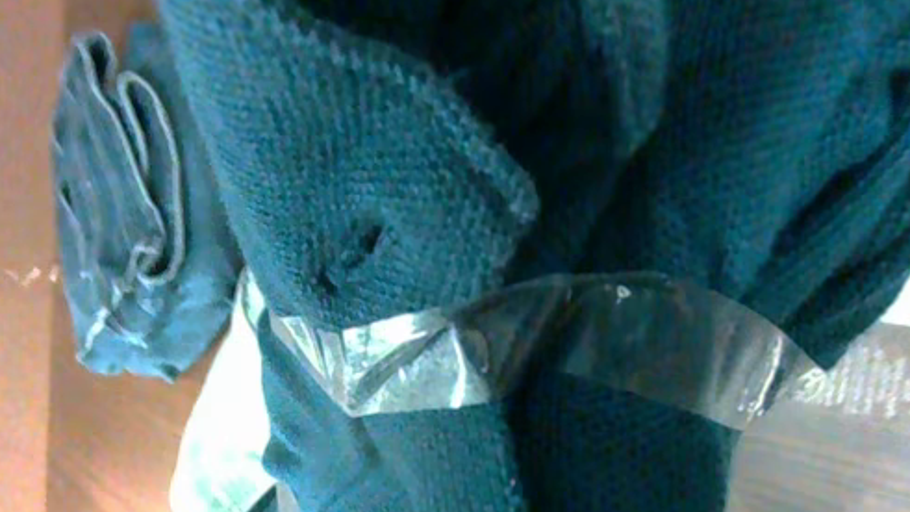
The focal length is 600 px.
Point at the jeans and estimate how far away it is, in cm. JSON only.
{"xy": [147, 243], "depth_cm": 41.1}
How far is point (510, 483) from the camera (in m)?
0.07
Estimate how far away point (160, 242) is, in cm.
41.5
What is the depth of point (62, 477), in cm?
64.4
